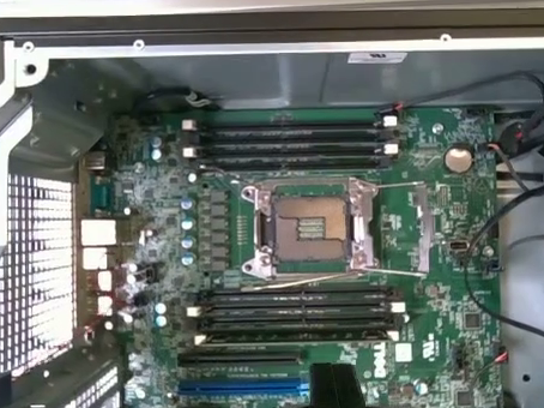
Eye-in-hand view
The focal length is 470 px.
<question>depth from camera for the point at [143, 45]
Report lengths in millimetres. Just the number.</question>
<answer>213</answer>
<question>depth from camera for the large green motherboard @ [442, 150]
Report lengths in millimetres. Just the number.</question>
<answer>351</answer>
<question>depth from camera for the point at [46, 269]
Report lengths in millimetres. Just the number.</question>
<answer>293</answer>
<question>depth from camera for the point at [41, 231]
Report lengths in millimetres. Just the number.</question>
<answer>289</answer>
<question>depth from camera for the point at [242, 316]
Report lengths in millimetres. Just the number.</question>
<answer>353</answer>
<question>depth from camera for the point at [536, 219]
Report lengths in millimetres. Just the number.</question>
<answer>357</answer>
